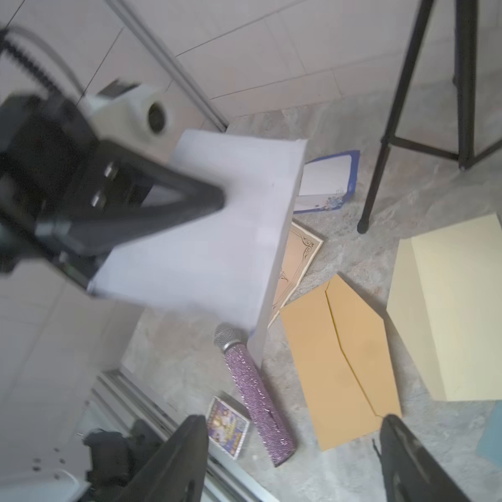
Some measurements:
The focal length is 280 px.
Identify the smaller object in real life: the small card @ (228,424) or the brown envelope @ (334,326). small card
Along the camera's axes, how far is it from the brown envelope @ (334,326) to the microphone @ (231,337) in each of left/right, up/down and forward/back? I need it in centimeters. Positive means left and down and forward. [17.8, 2.7, 4.9]
The small card stays where it is. Does the brown envelope need to be moved left or right to reach it? left
